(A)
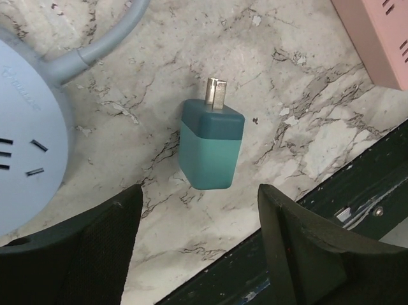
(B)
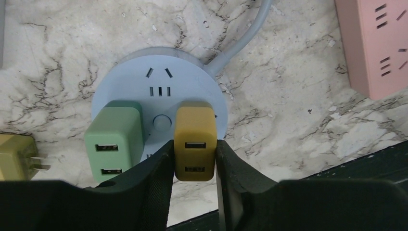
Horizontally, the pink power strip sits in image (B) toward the right.
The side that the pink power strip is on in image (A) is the right.
